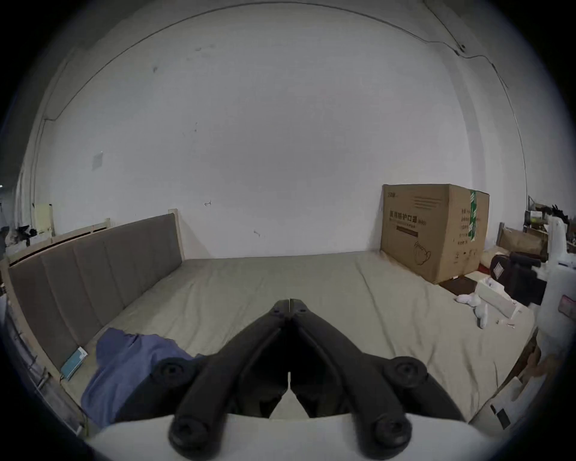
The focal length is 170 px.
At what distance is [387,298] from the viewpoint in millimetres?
593

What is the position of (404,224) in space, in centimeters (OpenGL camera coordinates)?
(72.2, 4.5, -90.0)

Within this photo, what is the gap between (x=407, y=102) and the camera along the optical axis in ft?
3.003

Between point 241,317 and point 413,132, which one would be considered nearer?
point 241,317

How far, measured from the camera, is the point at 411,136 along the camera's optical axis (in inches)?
38.91

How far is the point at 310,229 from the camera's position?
1.140 metres

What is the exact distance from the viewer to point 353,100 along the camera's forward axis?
937 mm

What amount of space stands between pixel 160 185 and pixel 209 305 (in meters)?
1.013

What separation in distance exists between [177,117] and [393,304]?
173.0 cm

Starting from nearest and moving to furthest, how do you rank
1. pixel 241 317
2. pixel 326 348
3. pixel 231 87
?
pixel 326 348
pixel 241 317
pixel 231 87

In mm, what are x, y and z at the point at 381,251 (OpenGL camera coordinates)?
(683, -152, -1134)

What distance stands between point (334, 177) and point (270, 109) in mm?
634

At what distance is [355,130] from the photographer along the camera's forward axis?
0.996 m

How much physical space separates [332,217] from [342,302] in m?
0.647

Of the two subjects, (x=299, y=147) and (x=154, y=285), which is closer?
(x=154, y=285)

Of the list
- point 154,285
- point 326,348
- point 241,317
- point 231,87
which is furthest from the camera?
point 231,87

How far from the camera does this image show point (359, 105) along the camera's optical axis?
0.947 metres

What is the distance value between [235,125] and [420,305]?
1412 mm

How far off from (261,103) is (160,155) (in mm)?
844

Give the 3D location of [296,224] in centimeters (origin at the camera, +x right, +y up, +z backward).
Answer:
(5.7, 4.2, -113.0)

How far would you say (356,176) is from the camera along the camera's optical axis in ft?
3.512

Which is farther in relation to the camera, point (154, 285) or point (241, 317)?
point (154, 285)

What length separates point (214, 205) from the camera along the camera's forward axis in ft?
3.546
